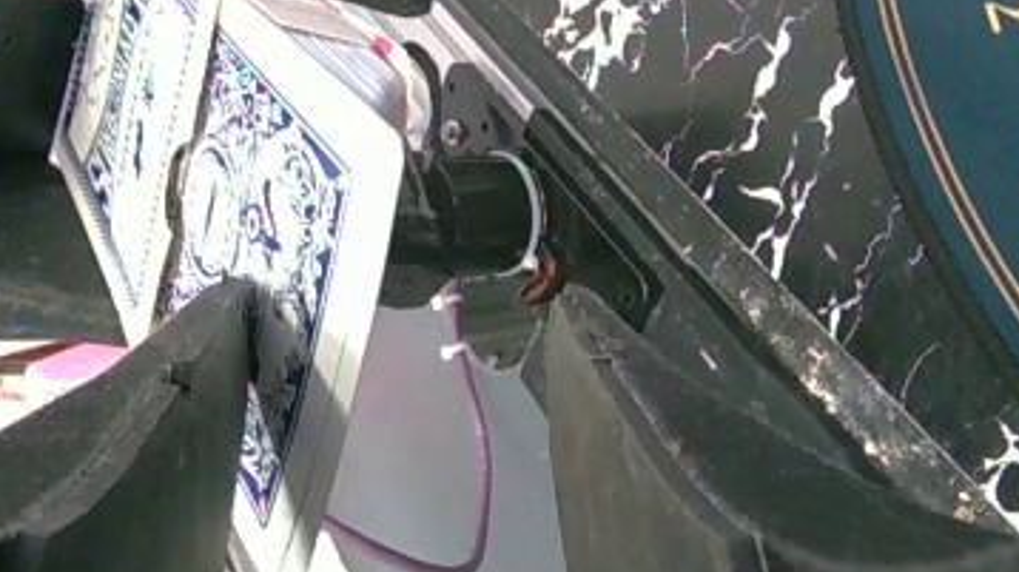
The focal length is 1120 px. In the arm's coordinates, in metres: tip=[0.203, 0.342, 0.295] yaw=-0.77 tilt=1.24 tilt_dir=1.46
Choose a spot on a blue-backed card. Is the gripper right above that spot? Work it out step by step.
Blue-backed card: at (268, 237)
Going straight down, the gripper lands at: (397, 310)
Error right in the image ≈ -0.004 m
Error up in the image ≈ 0.010 m
Image right, in the arm's axes = (cos(yaw), sin(yaw)) = (cos(-0.77), sin(-0.77)) = (0.718, -0.696)
Image up, in the arm's axes = (-sin(yaw), cos(yaw)) = (0.696, 0.718)
Move = error right * image right + error up * image up = -0.004 * (0.718, -0.696) + 0.010 * (0.696, 0.718) = (0.004, 0.010) m
Goal = tip + move = (0.203, 0.342) + (0.004, 0.010) = (0.207, 0.352) m
Length of the move = sqrt(0.004^2 + 0.010^2) = 0.011 m
Lined up (within 0.02 m)? 0.011 < 0.02, so yes
